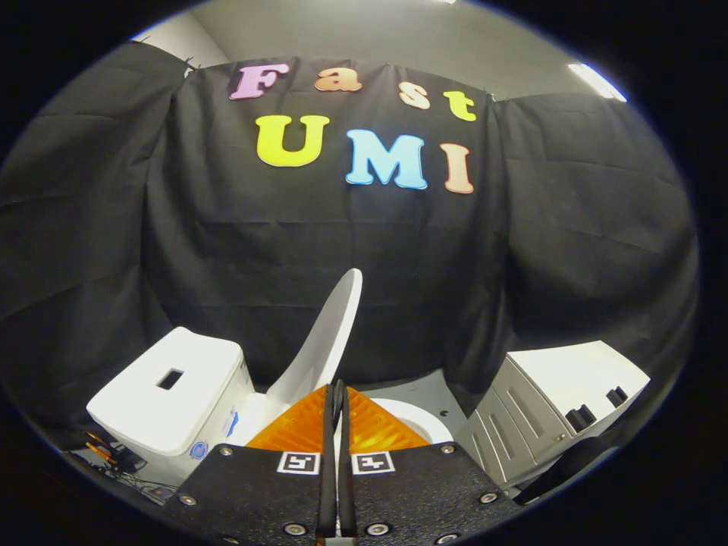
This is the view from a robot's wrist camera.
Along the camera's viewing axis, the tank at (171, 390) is 0.255 metres out.
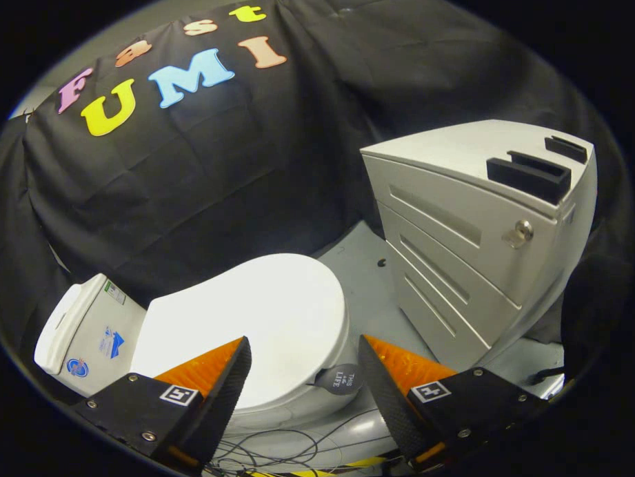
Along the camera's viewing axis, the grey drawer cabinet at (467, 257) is 0.231 metres out.
